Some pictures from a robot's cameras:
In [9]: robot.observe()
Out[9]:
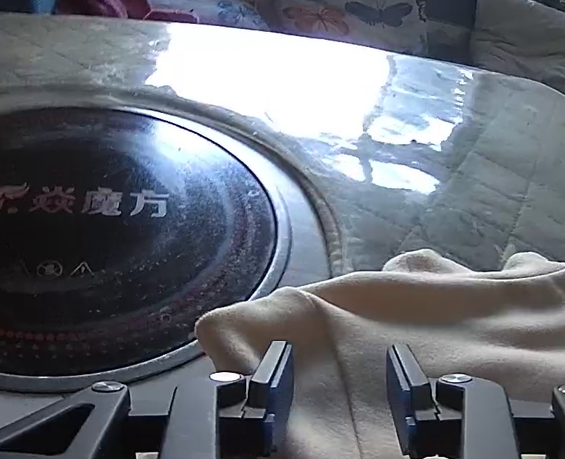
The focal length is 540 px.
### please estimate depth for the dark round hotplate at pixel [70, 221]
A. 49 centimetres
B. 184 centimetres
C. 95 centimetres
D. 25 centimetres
D. 25 centimetres

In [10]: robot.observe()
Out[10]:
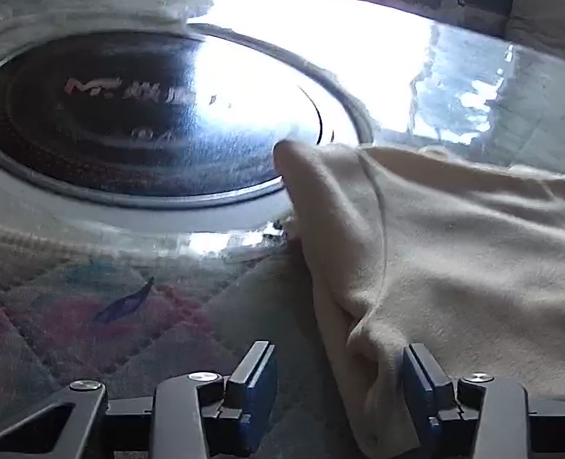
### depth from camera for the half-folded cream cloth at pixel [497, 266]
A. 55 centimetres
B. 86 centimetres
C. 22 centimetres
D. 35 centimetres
C. 22 centimetres

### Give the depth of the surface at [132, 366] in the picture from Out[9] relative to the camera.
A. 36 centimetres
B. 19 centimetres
B. 19 centimetres

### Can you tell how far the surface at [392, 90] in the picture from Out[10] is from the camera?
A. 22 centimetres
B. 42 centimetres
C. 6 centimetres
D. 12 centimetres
B. 42 centimetres

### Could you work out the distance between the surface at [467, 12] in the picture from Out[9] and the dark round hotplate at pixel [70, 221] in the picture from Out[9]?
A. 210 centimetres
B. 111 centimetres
A. 210 centimetres

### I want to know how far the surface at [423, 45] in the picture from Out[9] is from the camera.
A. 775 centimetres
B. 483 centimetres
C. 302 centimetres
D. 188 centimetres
D. 188 centimetres

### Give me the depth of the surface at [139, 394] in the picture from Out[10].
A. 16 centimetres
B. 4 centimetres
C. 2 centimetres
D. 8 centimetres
A. 16 centimetres

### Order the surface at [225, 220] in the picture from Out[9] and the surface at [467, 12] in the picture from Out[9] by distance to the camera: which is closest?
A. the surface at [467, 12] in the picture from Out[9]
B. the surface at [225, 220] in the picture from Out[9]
B. the surface at [225, 220] in the picture from Out[9]

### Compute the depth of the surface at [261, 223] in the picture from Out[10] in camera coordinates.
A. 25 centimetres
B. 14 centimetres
A. 25 centimetres

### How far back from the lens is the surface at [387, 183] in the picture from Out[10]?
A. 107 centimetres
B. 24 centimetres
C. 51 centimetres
B. 24 centimetres

